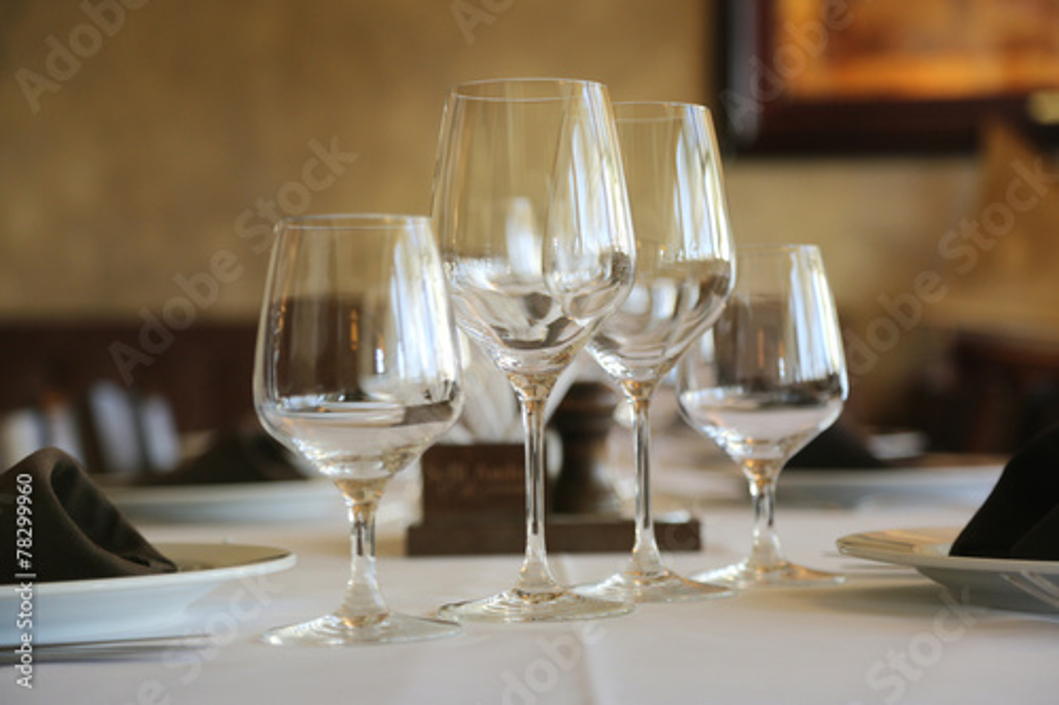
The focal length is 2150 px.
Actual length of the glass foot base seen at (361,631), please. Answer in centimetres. 8.1 cm
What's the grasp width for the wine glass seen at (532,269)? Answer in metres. 0.080 m
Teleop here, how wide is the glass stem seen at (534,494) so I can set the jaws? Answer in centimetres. 0.8 cm
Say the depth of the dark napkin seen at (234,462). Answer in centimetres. 151.2 cm
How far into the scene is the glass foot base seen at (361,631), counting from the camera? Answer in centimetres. 87.5 cm
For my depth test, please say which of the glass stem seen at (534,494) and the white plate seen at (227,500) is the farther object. the white plate
